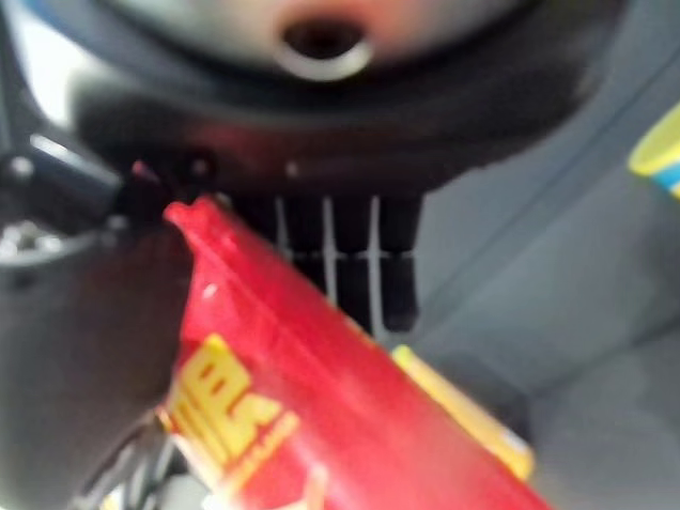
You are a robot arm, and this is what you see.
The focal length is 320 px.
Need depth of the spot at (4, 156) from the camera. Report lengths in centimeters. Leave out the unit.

5.3

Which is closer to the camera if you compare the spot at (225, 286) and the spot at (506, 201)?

spot at (225, 286)

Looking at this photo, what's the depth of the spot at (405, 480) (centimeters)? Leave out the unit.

6.9

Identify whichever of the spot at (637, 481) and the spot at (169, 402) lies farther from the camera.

spot at (637, 481)

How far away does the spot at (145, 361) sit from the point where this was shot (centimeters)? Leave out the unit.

6.4

